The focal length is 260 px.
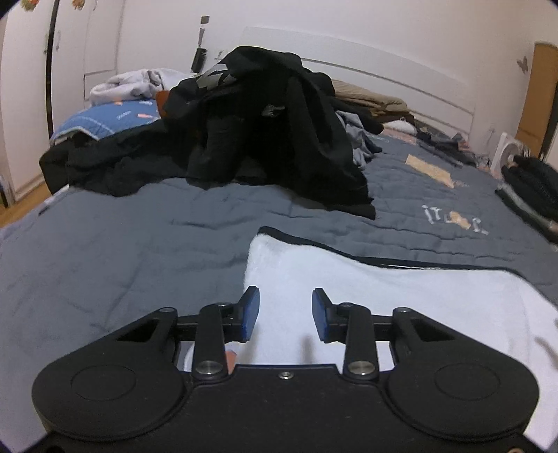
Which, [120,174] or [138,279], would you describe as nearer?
[138,279]

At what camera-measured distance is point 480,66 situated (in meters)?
1.246

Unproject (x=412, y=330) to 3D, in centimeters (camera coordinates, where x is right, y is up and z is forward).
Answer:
(4.5, -3.6, 8.0)

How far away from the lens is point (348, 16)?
4.079ft

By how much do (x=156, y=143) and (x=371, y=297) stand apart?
433mm

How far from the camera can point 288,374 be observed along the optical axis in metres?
0.060

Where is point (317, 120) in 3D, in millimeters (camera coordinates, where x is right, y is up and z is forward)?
(47, 166, 371)

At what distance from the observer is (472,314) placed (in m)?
0.221

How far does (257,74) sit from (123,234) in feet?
0.962

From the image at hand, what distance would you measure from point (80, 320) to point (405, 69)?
6.335ft

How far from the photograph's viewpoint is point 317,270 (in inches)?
9.53

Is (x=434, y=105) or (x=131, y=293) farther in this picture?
(x=434, y=105)

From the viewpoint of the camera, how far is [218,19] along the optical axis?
52.57 inches

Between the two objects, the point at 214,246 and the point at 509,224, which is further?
the point at 509,224

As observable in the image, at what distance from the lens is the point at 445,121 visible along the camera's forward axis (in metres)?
1.494

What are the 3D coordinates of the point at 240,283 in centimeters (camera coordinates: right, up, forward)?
(-4.7, -5.5, 26.0)

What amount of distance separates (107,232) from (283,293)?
240 mm

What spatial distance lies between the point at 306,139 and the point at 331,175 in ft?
0.223

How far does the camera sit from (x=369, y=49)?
1.337 meters

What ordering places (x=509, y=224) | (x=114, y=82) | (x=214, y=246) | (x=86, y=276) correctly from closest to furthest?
(x=86, y=276) → (x=214, y=246) → (x=509, y=224) → (x=114, y=82)

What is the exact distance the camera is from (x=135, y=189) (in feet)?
1.221

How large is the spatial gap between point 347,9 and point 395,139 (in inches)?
40.43

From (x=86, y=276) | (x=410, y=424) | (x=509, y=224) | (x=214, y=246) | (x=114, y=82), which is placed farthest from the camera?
(x=114, y=82)
